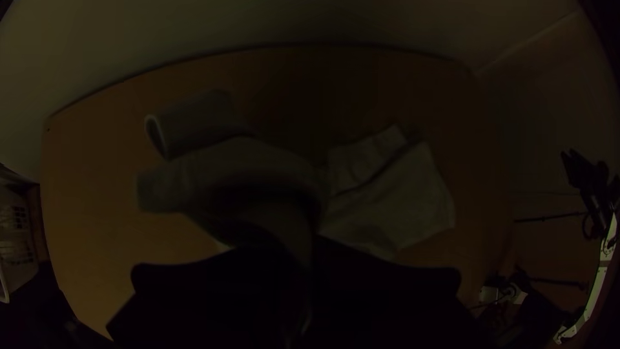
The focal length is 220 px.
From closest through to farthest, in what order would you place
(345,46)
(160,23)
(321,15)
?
1. (160,23)
2. (321,15)
3. (345,46)

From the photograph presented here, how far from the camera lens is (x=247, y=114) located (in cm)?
31.8

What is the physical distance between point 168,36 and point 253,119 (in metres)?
0.206

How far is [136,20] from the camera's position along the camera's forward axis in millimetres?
195

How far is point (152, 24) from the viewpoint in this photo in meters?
0.221

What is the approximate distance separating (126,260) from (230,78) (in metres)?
0.322

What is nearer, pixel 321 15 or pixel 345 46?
pixel 321 15

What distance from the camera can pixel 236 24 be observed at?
29.4 centimetres

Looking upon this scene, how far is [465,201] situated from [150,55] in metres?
0.707

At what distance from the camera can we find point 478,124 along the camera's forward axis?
1.571ft

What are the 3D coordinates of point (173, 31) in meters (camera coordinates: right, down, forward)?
(-0.192, -0.228, 0.255)

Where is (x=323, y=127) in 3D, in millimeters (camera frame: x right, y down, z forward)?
(44, -78, 344)

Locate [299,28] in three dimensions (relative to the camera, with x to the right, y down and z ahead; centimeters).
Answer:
(0.7, -27.5, 34.8)

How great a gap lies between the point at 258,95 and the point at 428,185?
0.338 metres

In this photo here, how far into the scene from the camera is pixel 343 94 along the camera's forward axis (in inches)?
14.35

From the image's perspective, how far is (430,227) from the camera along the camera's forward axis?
36.1cm

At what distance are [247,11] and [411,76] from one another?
14.59 inches

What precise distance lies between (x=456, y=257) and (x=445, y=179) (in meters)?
0.180

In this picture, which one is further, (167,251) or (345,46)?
(345,46)

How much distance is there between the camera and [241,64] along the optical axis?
1.080ft

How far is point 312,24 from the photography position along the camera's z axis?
344 mm

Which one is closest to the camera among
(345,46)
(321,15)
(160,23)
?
(160,23)
